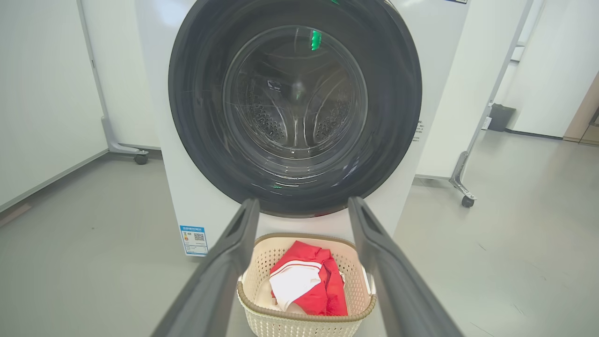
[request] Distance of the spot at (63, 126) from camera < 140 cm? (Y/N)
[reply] Y.
